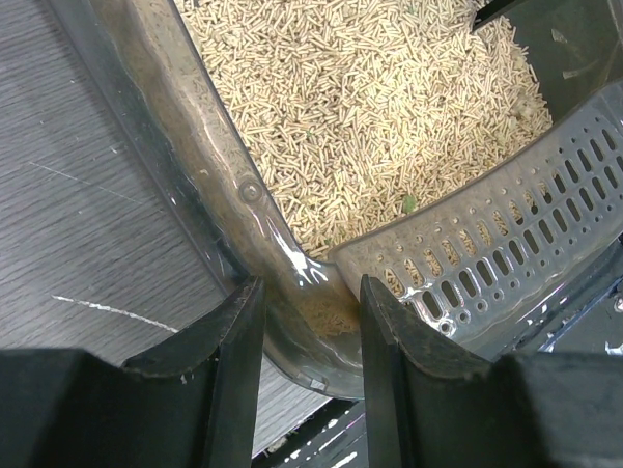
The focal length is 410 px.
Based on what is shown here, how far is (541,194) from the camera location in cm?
18.6

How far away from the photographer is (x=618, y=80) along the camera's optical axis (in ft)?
0.70

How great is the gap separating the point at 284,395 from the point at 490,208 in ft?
0.48

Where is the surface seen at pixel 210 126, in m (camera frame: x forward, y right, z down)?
(0.128, -0.032, -0.034)

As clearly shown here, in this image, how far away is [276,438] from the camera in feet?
0.73

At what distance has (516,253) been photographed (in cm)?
17.8

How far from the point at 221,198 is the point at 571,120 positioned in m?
0.18

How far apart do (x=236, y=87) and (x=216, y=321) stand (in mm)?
135

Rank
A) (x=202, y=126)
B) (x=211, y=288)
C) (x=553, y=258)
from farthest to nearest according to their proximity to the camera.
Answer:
1. (x=211, y=288)
2. (x=553, y=258)
3. (x=202, y=126)

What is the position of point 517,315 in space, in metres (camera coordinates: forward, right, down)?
(0.179, 0.093, 0.037)

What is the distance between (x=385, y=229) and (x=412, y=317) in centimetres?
6.4

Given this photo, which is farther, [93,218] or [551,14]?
[551,14]

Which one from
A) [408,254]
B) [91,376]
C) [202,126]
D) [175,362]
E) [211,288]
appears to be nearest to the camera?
[91,376]

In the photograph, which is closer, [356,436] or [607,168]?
[607,168]

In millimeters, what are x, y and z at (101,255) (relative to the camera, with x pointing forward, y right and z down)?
(192, -100, 10)

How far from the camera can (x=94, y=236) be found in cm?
19.1

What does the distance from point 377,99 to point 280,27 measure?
0.06 m

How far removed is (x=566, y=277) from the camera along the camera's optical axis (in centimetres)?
18.7

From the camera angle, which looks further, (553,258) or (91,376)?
(553,258)

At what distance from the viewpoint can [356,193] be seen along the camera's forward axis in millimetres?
215

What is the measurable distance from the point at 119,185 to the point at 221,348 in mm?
143

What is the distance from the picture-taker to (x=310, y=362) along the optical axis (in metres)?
0.15

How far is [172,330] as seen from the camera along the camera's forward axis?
0.667 feet
